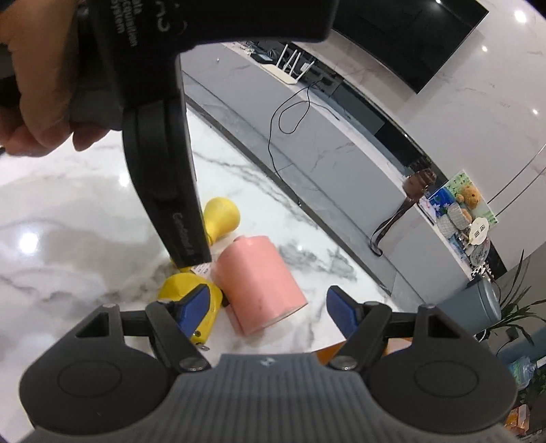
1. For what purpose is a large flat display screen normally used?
It is normally used to show images, video or information.
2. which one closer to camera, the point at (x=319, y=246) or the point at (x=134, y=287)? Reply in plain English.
The point at (x=134, y=287) is closest.
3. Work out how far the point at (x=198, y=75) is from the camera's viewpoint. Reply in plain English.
Its depth is about 133.3 cm.
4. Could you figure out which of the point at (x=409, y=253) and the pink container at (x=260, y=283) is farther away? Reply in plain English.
The point at (x=409, y=253) is more distant.
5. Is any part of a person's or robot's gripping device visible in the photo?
Yes, it is.
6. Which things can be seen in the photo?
A black gripper, a pink object, a yellow object, a marbled surface, dark screens and a plant
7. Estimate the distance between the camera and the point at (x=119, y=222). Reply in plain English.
21.4 cm.
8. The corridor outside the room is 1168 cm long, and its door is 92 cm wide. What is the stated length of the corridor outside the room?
1168 cm
